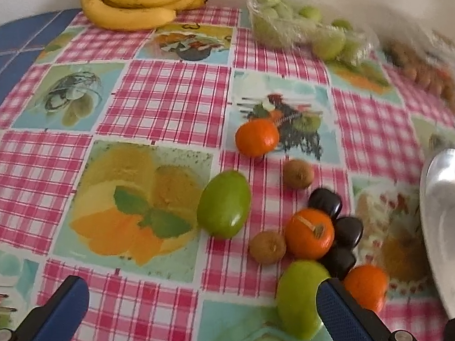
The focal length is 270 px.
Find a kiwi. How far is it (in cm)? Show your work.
Position in the image: (266, 248)
Edges: (267, 230), (267, 264)
Span in the image = 264 - 230 = 34 px
Actual span: about 2.4 cm
Depth = focal length * actual span / span in the image = 270 * 2.4 / 34 = 19.1 cm
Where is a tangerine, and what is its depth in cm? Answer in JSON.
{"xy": [308, 230], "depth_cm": 17.5}
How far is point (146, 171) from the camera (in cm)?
23.1
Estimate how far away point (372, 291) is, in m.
0.15
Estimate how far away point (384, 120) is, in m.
0.27
